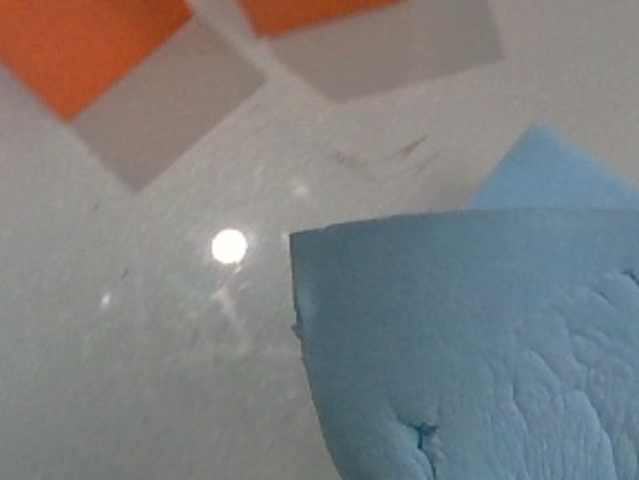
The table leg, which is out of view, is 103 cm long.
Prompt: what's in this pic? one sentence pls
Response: A close view of a shiny pale grey surface with a creased blue object at the lower right, a lighter blue piece behind it, and orange pieces at the top left.

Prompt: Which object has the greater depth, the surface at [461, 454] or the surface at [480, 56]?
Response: The surface at [480, 56]

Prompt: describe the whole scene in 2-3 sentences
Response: A wrinkled blue object with a smooth upper band fills the lower right, with the corner of a lighter blue piece showing behind it. Two orange pieces with grey areas next to them are cut off by the top edge. The surface below is pale, glossy and scuffed, with a bright light reflection on it.

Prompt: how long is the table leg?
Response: The table leg is 103 cm long.

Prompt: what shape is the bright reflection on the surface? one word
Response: Round

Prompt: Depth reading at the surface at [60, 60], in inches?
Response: About 11.9 inches

